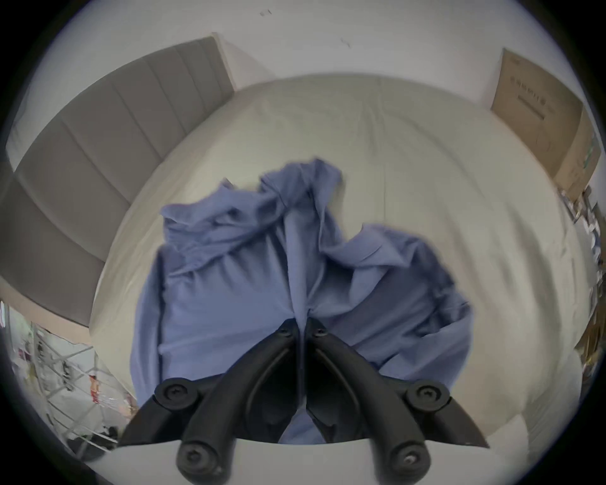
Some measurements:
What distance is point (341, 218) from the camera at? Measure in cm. It's roughly 19.7 centimeters from the lens.
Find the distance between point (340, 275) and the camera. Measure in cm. About 16.0 centimeters from the camera.
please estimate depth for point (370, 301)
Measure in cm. About 14.3 centimeters from the camera.
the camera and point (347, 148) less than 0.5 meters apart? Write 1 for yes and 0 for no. 1
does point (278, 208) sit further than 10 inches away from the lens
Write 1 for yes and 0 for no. 0
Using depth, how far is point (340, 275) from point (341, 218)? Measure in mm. approx 68 millimeters
